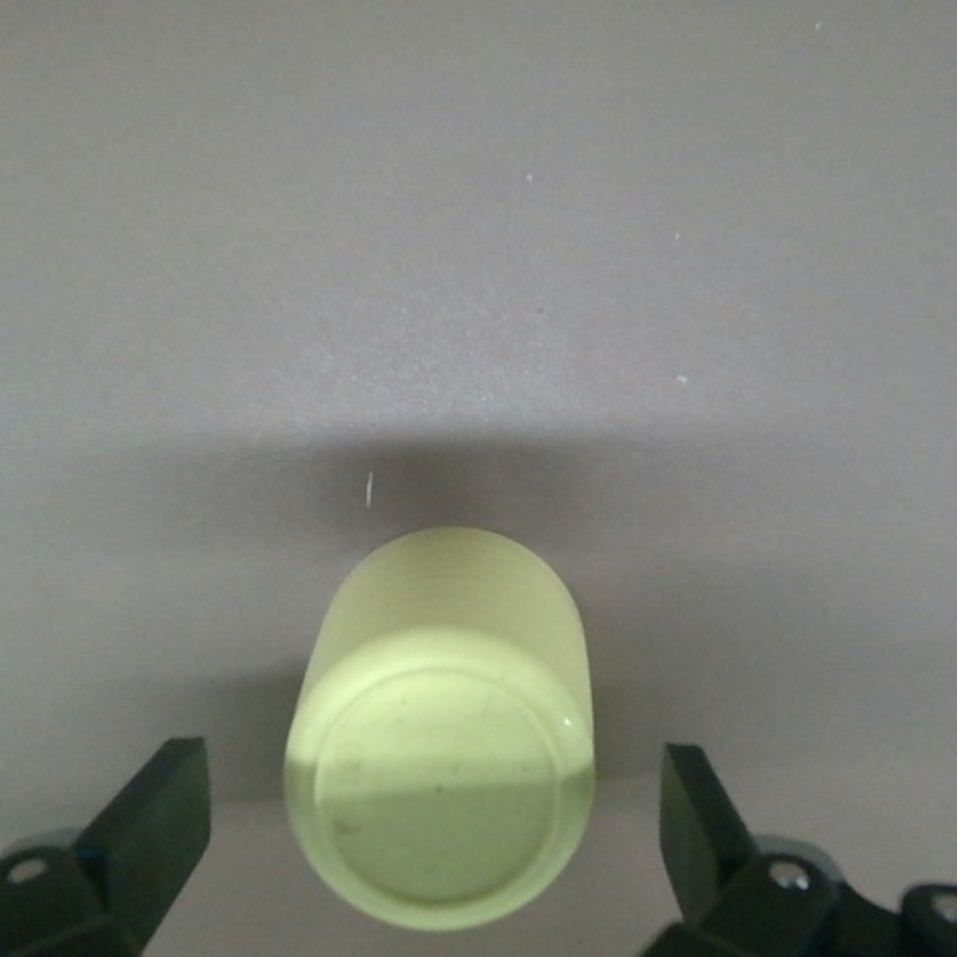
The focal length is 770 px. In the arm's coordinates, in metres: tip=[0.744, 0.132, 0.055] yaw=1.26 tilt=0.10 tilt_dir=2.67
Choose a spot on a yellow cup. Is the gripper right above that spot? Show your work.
Yellow cup: pixel (441, 748)
Where the gripper would land: (442, 762)
Error right in the image ≈ 0.001 m
Error up in the image ≈ 0.015 m
Image right, in the arm's axes = (cos(yaw), sin(yaw)) = (cos(1.26), sin(1.26)) = (0.306, 0.952)
Image up, in the arm's axes = (-sin(yaw), cos(yaw)) = (-0.952, 0.306)
Move = error right × image right + error up × image up = 0.001 × (0.306, 0.952) + 0.015 × (-0.952, 0.306) = (-0.014, 0.006) m
Goal = tip + move = (0.744, 0.132) + (-0.014, 0.006) = (0.730, 0.138) m
Distance to move = √((-0.014)² + 0.006²) = 0.015 m
Lined up (within 0.02 m)? 0.015 < 0.02, so yes
